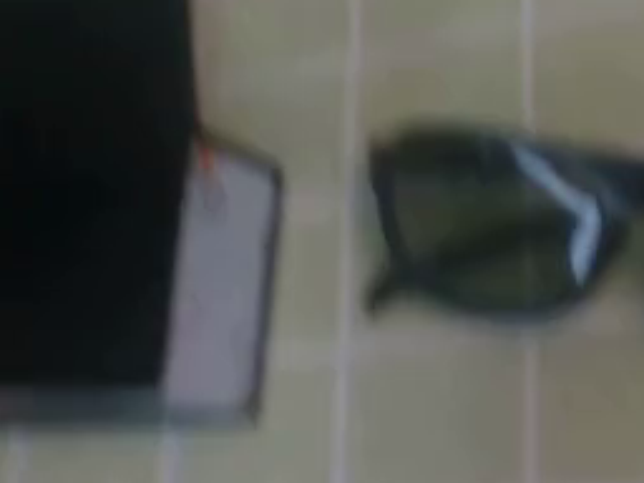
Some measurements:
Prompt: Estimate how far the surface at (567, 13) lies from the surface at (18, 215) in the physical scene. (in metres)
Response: about 0.153m

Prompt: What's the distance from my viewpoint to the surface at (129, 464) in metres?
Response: about 0.446m

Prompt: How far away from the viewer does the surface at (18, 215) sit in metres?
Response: about 0.401m

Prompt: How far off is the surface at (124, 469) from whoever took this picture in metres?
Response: about 0.446m

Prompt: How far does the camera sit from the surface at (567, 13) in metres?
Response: about 0.407m

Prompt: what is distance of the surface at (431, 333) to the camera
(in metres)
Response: about 0.403m

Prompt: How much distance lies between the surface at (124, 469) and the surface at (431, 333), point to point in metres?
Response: about 0.104m

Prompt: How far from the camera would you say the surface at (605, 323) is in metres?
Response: about 0.375m

